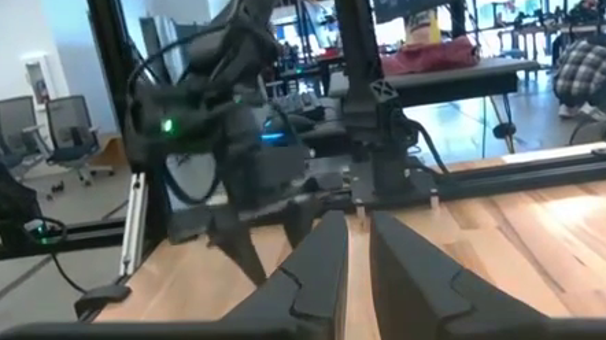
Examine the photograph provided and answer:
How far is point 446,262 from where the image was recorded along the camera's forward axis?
77mm

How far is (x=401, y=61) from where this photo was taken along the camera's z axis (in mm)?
1069

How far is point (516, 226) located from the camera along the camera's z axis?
533 millimetres

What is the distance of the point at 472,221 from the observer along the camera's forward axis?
56.6 cm

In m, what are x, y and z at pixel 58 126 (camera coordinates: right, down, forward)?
(-2.463, -0.438, 4.517)

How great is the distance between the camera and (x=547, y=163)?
671 mm

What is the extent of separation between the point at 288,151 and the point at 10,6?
532.3 cm

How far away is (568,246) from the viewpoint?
1.538ft

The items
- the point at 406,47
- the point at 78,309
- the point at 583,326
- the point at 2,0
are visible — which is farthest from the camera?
the point at 2,0

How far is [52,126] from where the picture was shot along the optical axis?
14.675 ft

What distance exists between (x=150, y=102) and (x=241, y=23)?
0.388 feet

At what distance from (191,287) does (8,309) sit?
2.412 m

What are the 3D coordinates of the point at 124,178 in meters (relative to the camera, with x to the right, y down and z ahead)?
(-1.719, 0.083, 4.327)

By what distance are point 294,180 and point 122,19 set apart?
37.3cm

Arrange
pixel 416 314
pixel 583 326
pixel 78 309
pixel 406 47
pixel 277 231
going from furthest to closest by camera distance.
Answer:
pixel 406 47 → pixel 277 231 → pixel 78 309 → pixel 416 314 → pixel 583 326

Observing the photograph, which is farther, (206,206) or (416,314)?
(206,206)

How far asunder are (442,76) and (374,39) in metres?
0.403

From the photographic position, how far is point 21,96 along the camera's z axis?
462.6 cm

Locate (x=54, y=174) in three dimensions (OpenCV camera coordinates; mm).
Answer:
(-2540, 46, 4599)

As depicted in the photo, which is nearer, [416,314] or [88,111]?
[416,314]

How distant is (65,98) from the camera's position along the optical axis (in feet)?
15.099

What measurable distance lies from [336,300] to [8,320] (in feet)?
9.045

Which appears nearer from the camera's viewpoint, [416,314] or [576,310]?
[416,314]
